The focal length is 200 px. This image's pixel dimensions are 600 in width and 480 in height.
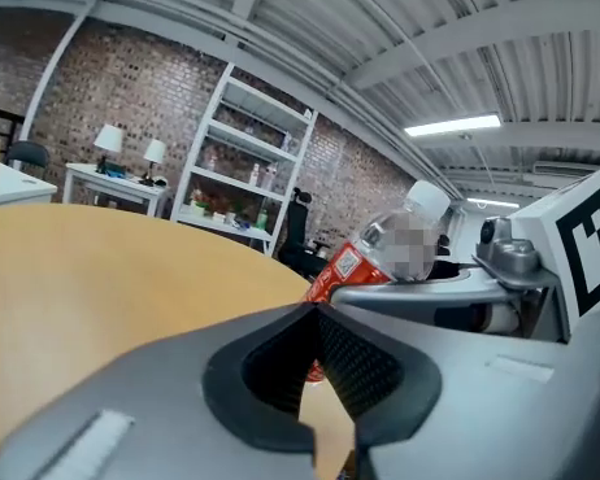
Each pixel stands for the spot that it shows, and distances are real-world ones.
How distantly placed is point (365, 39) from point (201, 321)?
266.3 cm

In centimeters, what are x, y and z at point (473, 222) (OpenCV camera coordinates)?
(485.1, -31.1, 434.4)

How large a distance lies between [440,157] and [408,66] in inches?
114.70

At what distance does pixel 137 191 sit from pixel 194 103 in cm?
128.5

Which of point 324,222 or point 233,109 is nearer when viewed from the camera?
point 233,109

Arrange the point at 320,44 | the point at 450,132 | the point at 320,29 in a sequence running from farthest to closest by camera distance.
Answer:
1. the point at 450,132
2. the point at 320,44
3. the point at 320,29

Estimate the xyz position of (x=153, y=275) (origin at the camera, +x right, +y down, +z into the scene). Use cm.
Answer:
(-33.5, 9.2, 40.1)

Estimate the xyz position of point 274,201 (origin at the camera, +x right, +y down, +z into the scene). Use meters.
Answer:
(-0.334, -0.495, 2.504)

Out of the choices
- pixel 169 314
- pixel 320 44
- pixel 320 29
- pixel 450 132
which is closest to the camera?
pixel 169 314

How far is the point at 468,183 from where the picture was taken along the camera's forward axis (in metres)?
3.539

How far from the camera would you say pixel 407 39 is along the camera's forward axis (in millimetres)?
926

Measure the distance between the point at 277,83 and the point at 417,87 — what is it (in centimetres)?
188.5

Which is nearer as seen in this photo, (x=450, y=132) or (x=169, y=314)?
(x=169, y=314)

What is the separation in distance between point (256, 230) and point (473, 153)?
4.042m

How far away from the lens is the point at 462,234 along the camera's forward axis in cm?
461.1

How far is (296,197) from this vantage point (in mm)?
2317

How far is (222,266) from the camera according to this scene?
1.978ft

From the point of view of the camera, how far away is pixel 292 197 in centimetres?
235.9

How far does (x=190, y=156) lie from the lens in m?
1.392

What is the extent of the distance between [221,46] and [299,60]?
3.273 feet

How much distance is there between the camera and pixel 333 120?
8.261ft

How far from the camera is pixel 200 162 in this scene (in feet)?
6.482

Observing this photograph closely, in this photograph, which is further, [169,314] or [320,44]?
[320,44]
